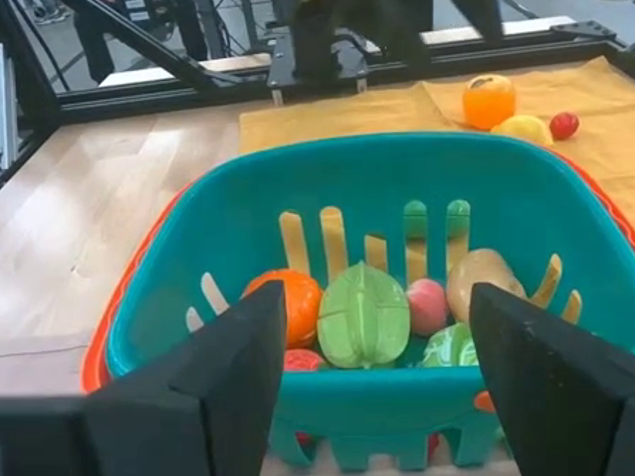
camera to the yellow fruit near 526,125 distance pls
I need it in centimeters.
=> ~39.4cm
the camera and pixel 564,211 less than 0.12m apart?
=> no
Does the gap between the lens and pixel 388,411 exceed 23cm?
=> no
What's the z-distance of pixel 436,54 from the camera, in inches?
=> ~23.6in
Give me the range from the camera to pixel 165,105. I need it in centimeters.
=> ~59.8cm
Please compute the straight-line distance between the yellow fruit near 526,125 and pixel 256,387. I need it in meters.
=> ~0.388m
